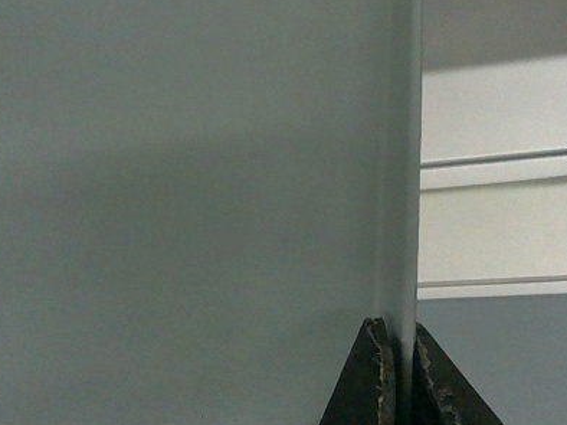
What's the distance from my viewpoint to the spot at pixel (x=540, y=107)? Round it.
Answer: ~58 centimetres.
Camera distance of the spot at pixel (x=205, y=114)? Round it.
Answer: ~14 centimetres.
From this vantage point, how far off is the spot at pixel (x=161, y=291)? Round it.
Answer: ~12 centimetres.
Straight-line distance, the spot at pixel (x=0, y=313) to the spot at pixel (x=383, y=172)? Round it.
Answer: ~9 centimetres.
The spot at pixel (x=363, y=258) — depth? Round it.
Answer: ~11 centimetres.
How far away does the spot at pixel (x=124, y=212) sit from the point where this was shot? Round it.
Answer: ~14 centimetres.
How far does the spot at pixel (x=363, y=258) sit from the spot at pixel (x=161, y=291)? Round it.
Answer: ~4 centimetres.
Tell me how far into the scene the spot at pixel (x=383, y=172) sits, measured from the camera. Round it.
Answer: ~12 centimetres.
